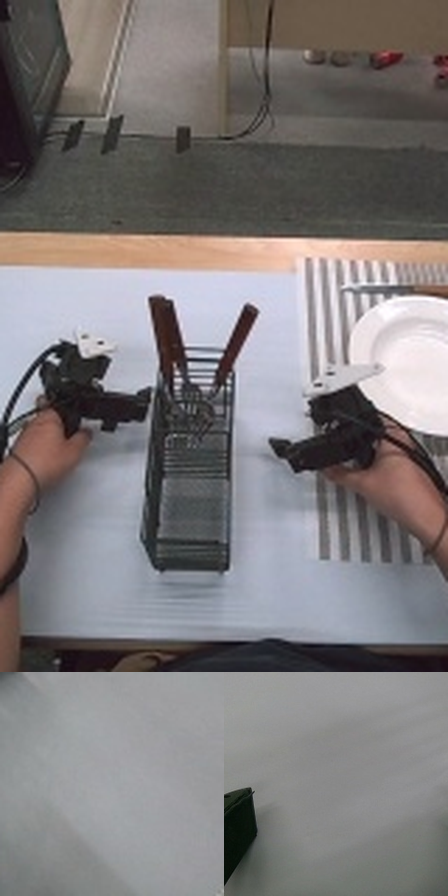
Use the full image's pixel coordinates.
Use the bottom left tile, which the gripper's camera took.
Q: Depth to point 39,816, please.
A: 0.122 m
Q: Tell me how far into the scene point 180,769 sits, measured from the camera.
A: 0.125 m
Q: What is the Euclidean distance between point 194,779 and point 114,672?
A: 0.046 m
